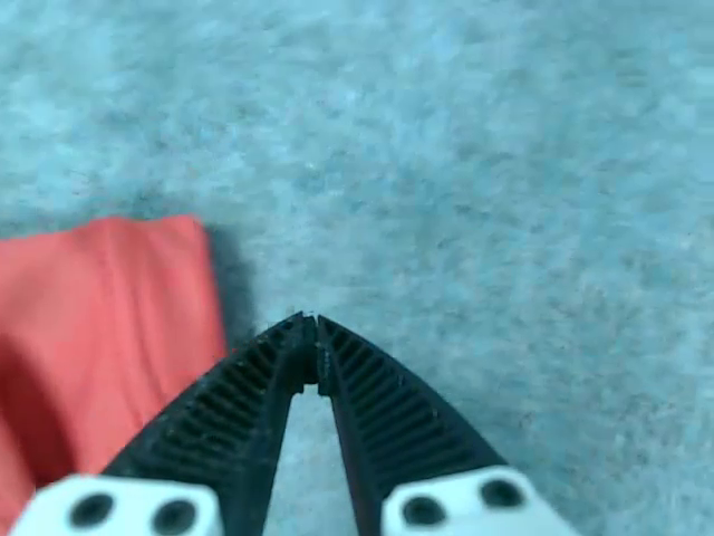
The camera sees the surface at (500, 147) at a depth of 0.159 m.
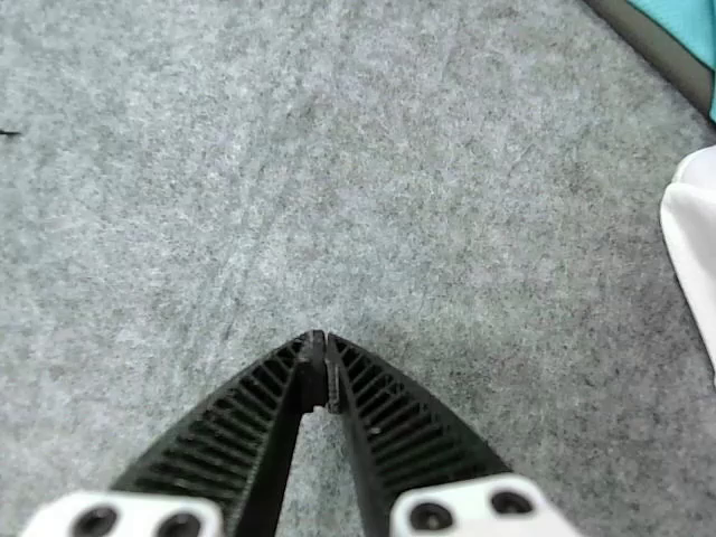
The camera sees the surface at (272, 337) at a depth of 0.133 m.
